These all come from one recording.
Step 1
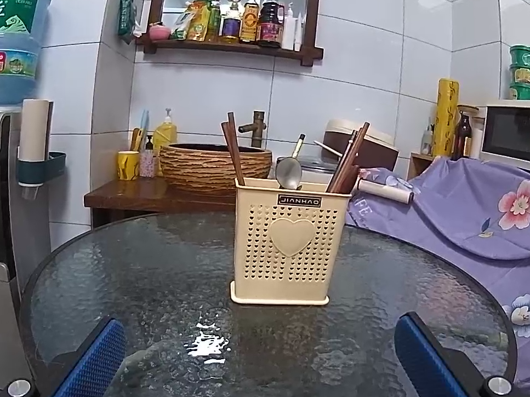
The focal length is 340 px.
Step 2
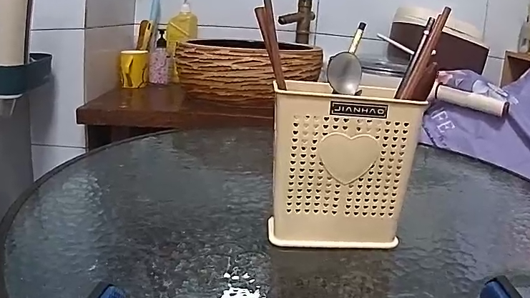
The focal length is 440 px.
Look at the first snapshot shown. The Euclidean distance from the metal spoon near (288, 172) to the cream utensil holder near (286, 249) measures 9.7 centimeters.
